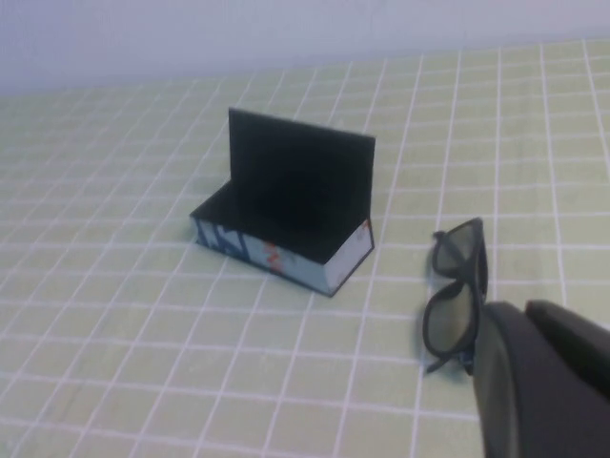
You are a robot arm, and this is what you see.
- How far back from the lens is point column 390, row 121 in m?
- Somewhere near 0.670 m.
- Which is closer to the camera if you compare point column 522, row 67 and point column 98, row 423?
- I'd say point column 98, row 423.
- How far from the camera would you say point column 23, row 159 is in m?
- Roughly 0.847 m from the viewpoint.
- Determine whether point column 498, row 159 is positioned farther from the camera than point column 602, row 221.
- yes
